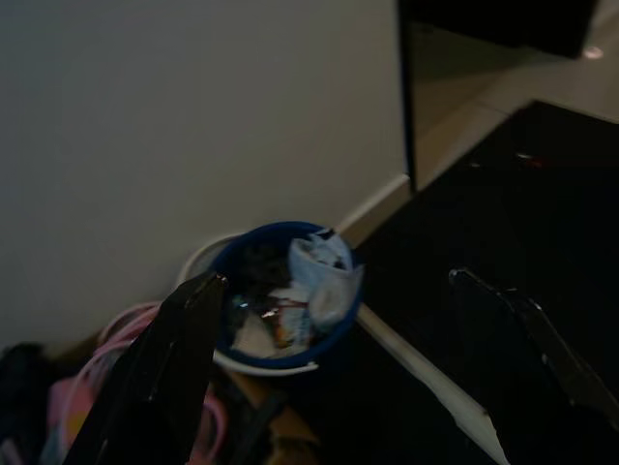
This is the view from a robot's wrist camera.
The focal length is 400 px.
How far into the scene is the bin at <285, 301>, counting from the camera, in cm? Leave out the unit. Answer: 70.3
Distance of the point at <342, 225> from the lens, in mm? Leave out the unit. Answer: 962
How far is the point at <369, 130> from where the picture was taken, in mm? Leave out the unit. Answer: 861
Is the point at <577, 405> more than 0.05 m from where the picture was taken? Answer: Yes.
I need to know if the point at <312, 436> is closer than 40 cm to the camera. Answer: No.
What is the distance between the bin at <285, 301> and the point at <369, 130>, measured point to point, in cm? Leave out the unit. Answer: 41.5
